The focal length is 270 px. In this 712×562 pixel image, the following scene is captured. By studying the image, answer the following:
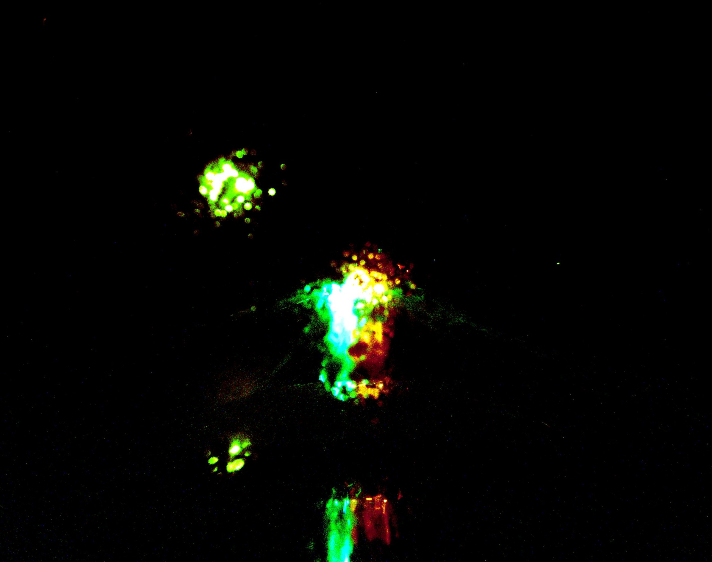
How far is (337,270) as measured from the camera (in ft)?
201

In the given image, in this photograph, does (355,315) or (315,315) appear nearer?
(315,315)

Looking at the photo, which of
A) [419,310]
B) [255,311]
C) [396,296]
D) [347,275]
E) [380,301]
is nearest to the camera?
[419,310]

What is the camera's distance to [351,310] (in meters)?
13.1

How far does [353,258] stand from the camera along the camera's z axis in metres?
74.4

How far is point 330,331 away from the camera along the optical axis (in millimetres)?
7968

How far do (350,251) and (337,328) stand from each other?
67.0m

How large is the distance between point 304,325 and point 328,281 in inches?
2583

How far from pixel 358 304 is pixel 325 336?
20.9 ft

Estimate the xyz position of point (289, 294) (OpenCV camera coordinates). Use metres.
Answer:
(-6.31, 1.35, 23.50)

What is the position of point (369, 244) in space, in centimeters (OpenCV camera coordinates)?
(225, -943, 7374)

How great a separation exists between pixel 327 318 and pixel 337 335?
3332 mm

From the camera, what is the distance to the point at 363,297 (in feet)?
43.8

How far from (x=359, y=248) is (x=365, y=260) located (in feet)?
12.0

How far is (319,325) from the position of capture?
9.13 meters

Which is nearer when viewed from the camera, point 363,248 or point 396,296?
point 396,296

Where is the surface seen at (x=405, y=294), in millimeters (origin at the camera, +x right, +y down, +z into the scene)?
(3442, 1145, 20872)

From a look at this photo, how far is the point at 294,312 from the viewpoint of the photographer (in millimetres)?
13168

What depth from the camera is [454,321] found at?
28.9 ft

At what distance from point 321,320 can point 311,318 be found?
86cm

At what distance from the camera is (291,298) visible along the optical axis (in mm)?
23705

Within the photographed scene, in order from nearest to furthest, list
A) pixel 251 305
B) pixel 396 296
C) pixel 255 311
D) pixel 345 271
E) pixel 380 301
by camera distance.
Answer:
pixel 380 301, pixel 255 311, pixel 251 305, pixel 396 296, pixel 345 271

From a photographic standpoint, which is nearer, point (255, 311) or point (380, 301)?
point (380, 301)
